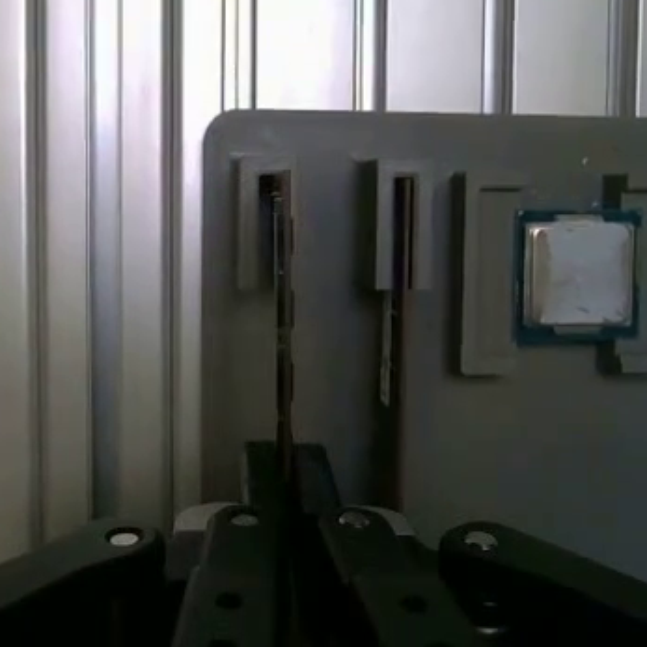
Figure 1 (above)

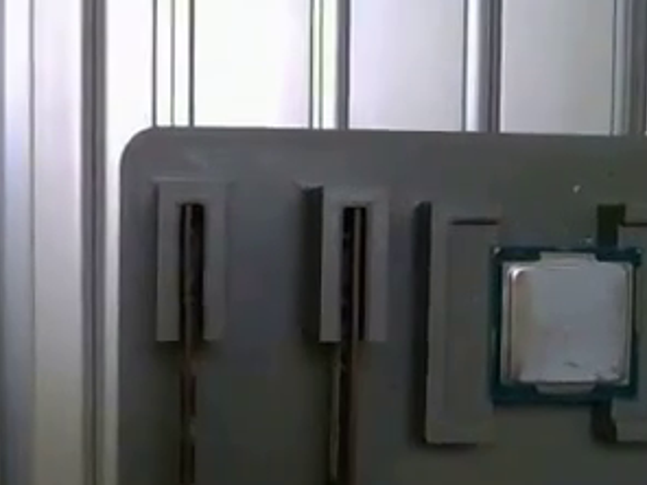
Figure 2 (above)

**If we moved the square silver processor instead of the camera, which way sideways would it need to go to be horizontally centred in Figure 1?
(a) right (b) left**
(b)

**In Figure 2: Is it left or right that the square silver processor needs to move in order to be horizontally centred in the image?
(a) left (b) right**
(a)

